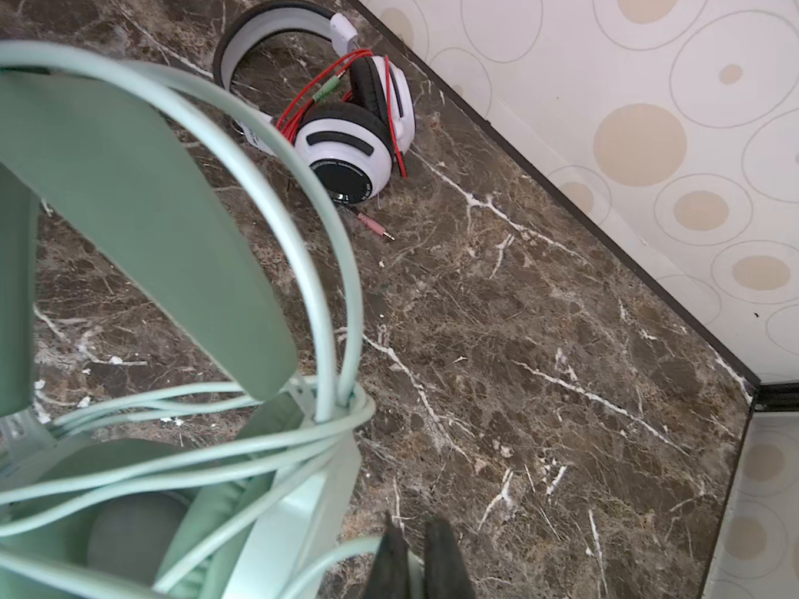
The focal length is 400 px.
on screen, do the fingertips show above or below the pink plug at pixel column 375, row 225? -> below
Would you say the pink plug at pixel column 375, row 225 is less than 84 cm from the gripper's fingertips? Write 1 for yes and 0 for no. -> 1
